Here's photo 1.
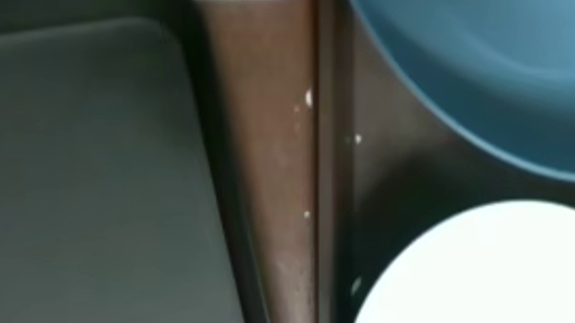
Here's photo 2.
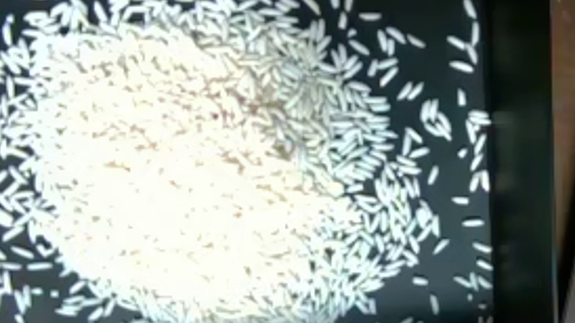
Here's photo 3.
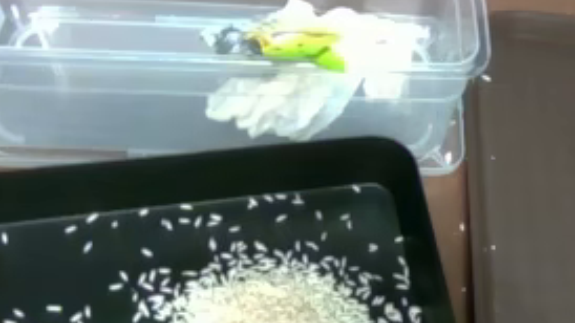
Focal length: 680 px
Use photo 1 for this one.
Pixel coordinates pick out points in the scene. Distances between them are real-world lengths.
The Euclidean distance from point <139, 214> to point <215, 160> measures 32 millimeters.
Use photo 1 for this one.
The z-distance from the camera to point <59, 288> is 255 millimeters.
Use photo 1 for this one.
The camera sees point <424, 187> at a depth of 262 millimeters.
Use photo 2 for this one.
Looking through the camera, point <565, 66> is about 197 millimeters away.
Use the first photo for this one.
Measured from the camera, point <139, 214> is 256 millimeters away.
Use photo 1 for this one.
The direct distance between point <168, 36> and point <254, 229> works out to 75 millimeters.
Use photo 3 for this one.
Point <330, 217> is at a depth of 431 millimeters.
